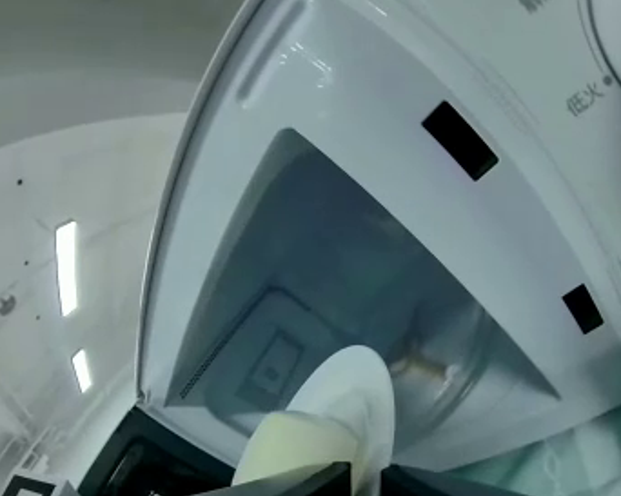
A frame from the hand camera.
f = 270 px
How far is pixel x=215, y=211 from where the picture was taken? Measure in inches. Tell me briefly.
The range from the camera to pixel x=215, y=211 is 4 in.
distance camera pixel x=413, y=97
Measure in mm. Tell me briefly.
The distance from the camera to pixel x=413, y=97 is 72 mm.
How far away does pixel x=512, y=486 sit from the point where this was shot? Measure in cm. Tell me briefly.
From where the picture was taken, pixel x=512, y=486 is about 10 cm away.
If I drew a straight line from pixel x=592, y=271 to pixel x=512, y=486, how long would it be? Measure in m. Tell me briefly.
The direct distance between pixel x=592, y=271 and pixel x=512, y=486 works out to 0.14 m.
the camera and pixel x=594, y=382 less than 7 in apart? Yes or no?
yes
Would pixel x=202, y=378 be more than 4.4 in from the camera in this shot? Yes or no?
yes
